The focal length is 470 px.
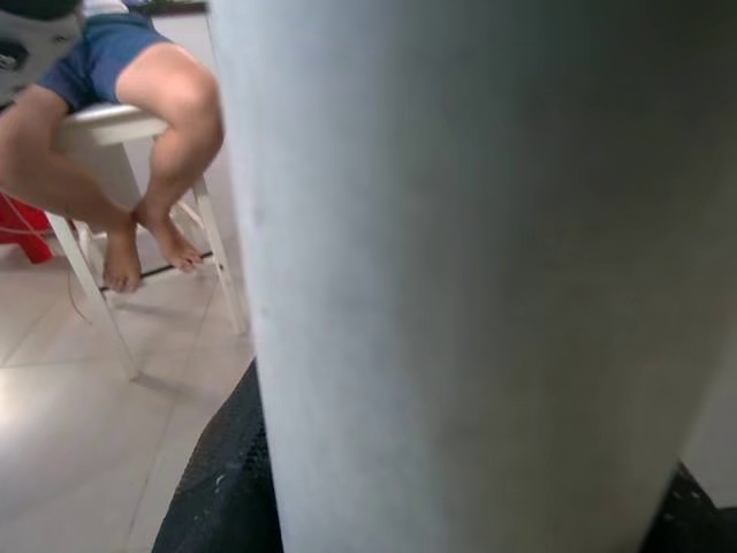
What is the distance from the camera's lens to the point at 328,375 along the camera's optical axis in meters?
0.06

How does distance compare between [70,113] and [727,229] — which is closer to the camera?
[727,229]

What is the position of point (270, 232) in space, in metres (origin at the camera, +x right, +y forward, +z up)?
(-0.013, 0.063, 0.005)

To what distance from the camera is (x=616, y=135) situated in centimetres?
5.0

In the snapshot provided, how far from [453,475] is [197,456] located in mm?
36

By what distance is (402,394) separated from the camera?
6.0 cm

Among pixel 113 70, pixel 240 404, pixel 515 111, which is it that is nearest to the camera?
pixel 515 111

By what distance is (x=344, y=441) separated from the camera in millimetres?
62

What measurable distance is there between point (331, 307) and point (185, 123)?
955 mm

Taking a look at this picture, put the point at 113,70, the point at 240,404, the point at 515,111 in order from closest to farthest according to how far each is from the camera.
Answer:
the point at 515,111 < the point at 240,404 < the point at 113,70

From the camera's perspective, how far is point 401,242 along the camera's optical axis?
0.06 metres

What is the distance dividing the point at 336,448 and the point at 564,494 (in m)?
0.03

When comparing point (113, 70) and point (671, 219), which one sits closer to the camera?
point (671, 219)

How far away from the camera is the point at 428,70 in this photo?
5.0 cm

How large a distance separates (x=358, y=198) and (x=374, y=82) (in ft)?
0.04

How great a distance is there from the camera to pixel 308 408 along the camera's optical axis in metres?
0.06

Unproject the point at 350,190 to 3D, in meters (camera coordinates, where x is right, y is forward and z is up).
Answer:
(-0.002, 0.056, 0.010)

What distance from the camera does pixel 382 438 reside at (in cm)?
6.2

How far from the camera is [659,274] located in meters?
0.06

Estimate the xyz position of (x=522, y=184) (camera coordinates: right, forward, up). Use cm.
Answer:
(1.7, 5.2, 1.0)

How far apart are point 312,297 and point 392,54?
0.100 feet

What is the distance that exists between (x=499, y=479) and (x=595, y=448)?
0.01 metres
